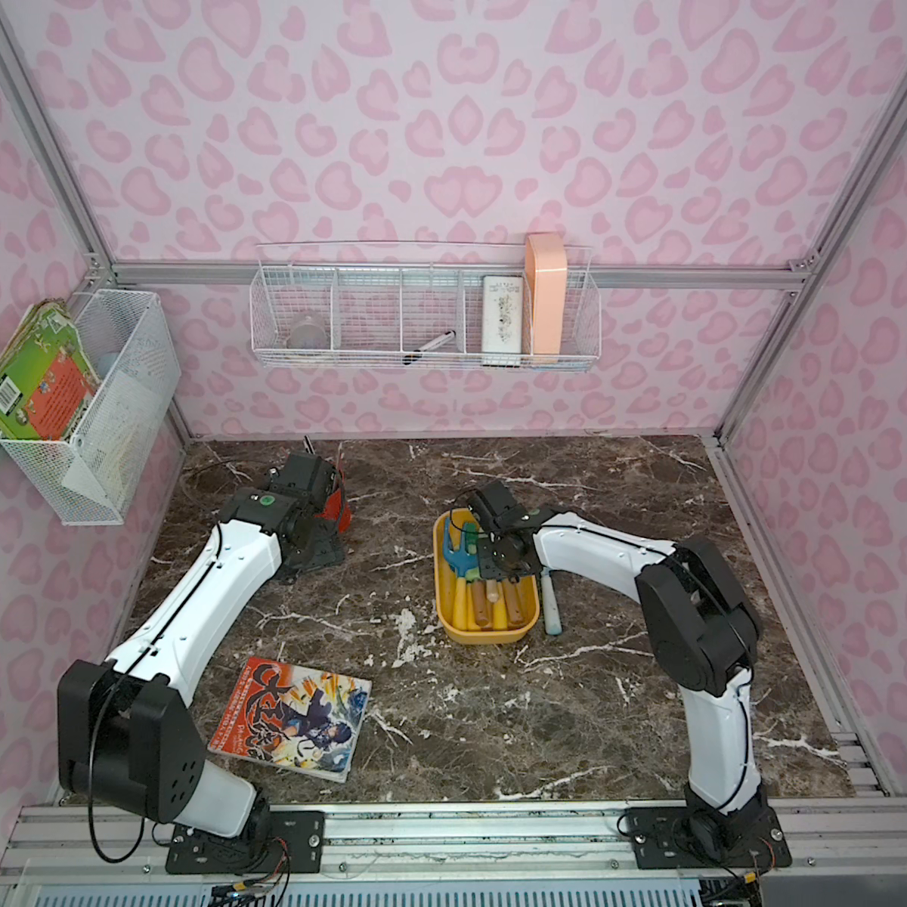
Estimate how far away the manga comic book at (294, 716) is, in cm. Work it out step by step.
Endpoints: (227, 701), (361, 732)
Actual span ≈ 21.0 cm
Apparent span = √((361 − 227)² + (732 − 701)²) = 138 px
Focal length ≈ 570 px
Distance = focal length × actual span / apparent span = 570 × 21.0 / 138 = 86.7 cm
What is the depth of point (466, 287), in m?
0.968
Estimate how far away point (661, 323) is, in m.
1.076
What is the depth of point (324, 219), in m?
0.923
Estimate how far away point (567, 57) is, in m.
0.765
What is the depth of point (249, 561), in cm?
53.6
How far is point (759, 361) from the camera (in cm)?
110.7
